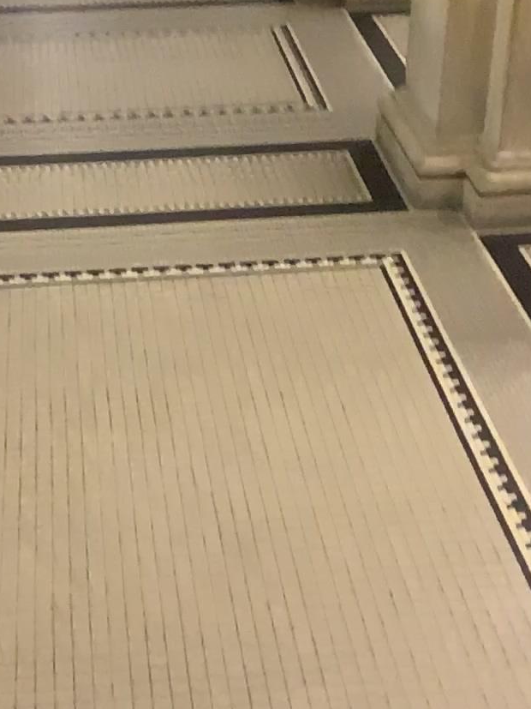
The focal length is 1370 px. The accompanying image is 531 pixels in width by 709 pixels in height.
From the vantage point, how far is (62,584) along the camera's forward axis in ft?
11.5

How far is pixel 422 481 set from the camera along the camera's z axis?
388 centimetres

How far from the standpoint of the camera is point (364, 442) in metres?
4.04

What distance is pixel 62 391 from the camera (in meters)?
4.21

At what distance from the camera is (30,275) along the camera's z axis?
474cm

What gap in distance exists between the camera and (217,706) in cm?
318

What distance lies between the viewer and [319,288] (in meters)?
4.77

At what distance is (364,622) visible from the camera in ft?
11.2

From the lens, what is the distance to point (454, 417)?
4.14 meters
